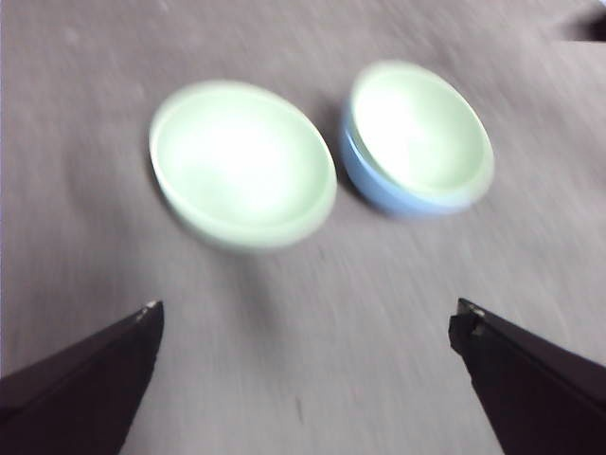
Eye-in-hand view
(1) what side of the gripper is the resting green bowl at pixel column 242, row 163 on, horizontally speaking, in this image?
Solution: left
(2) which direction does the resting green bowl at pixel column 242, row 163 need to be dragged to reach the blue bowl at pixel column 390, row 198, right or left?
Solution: right
